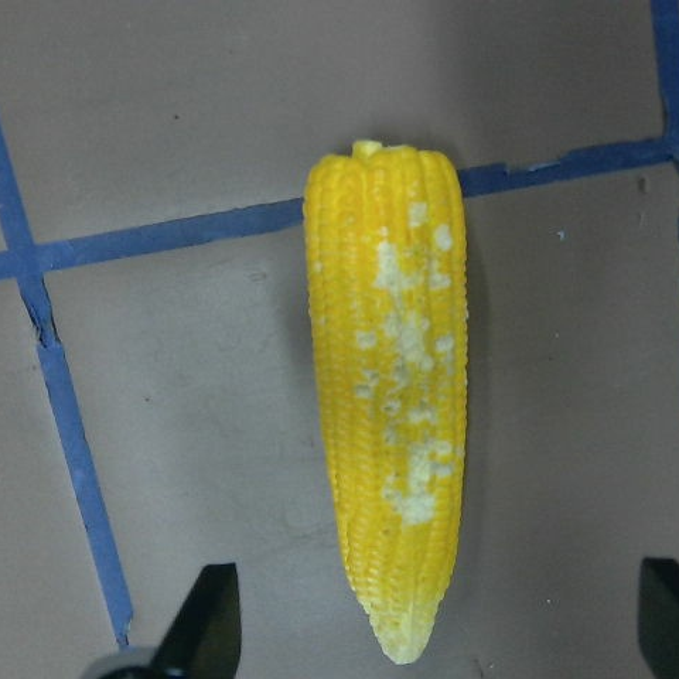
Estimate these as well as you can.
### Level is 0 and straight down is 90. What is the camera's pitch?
Around 79 degrees

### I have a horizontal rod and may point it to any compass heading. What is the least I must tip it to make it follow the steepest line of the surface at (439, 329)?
Around 29 degrees

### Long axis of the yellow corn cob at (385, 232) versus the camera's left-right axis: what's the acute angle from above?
Around 87 degrees

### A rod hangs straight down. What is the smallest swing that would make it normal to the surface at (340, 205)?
Around 28 degrees

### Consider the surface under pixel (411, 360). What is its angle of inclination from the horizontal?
Around 9 degrees

